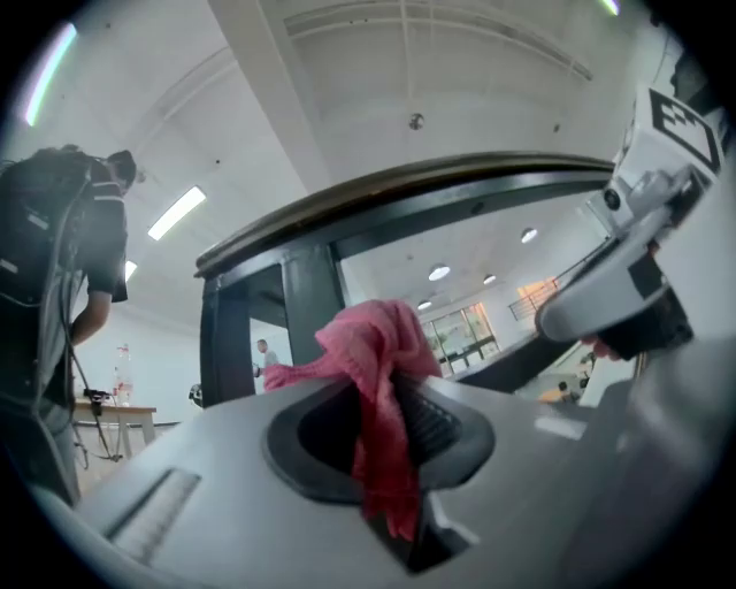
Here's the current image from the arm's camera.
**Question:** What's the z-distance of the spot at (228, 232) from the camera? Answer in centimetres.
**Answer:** 230.9 centimetres.

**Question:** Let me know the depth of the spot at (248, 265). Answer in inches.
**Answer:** 6.6 inches.

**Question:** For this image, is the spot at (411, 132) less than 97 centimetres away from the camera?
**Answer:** Nope.

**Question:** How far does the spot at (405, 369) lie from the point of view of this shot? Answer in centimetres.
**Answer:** 10.6 centimetres.

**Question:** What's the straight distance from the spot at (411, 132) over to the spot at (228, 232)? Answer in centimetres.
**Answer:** 298.9 centimetres.

